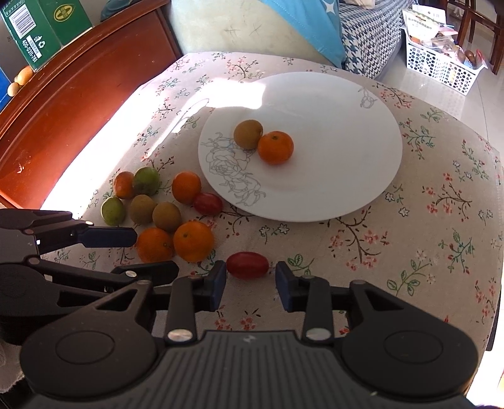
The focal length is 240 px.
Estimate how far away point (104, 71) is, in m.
0.295
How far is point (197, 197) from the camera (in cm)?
20.3
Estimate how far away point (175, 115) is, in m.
0.296
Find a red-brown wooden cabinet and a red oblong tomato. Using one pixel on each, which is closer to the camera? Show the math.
Red-brown wooden cabinet: pixel (78, 94), depth ≈ 27.9 cm
Red oblong tomato: pixel (247, 265), depth ≈ 16.3 cm
Compare the depths: 16.3 < 27.9
Answer: red oblong tomato
